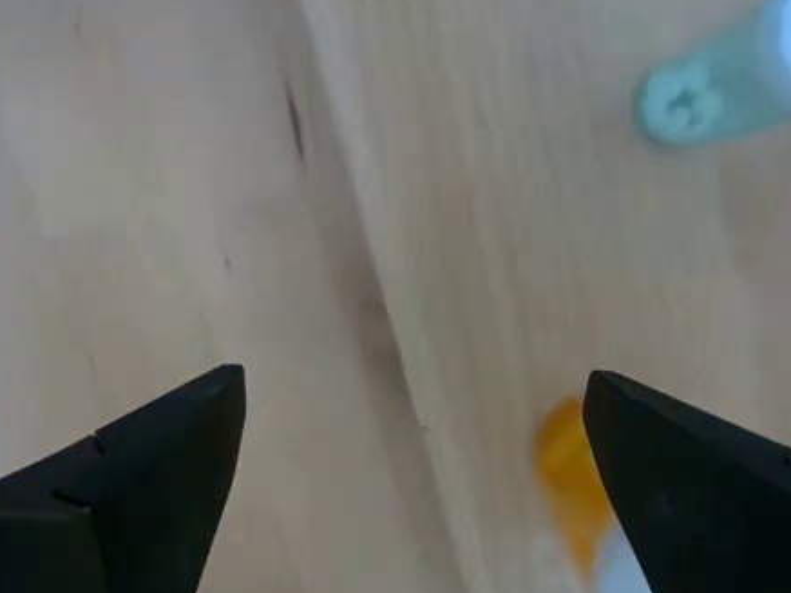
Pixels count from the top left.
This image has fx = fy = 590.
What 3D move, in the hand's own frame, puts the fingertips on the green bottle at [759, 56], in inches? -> The green bottle at [759, 56] is 2.2 inches to the right, 2.4 inches up and 0.3 inches forward.
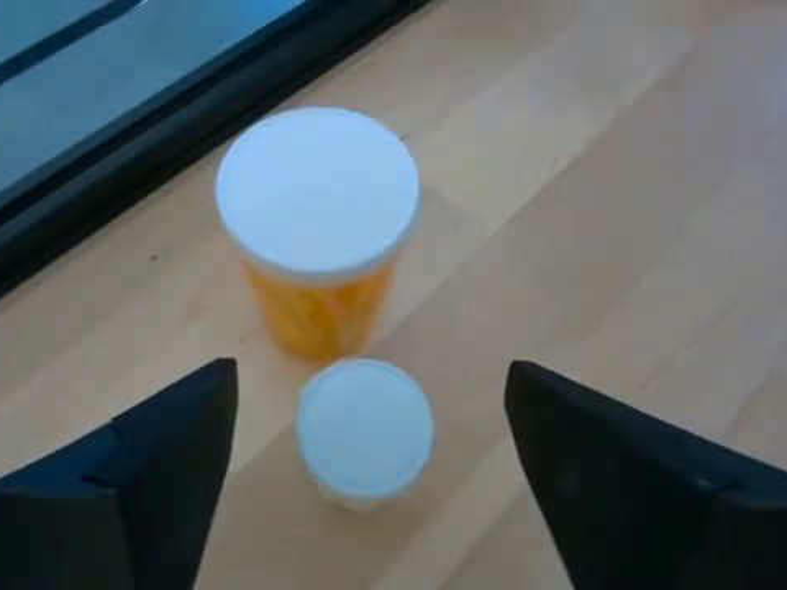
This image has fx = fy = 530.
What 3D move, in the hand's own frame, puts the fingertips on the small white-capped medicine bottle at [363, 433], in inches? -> The small white-capped medicine bottle at [363, 433] is 0.1 inches to the left, 0.1 inches down and 0.4 inches back.
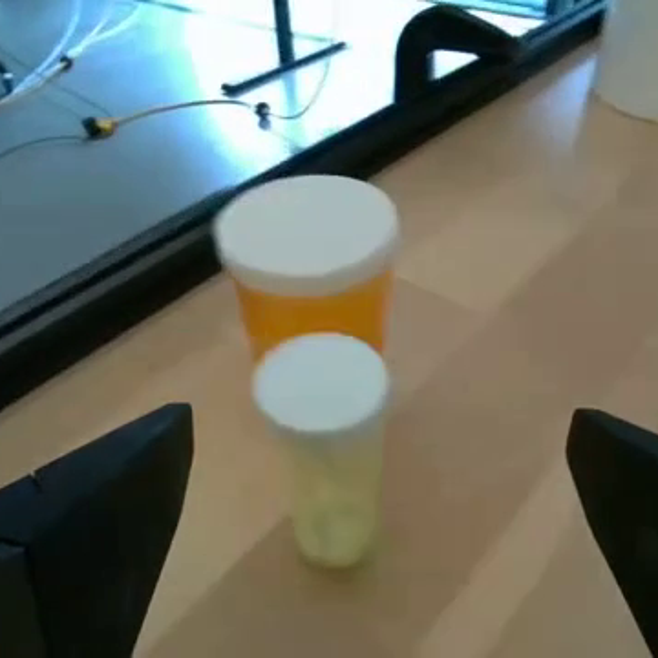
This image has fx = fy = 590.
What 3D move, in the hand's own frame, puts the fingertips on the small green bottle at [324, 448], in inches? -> The small green bottle at [324, 448] is 0.4 inches to the left, 0.1 inches down and 0.1 inches forward.
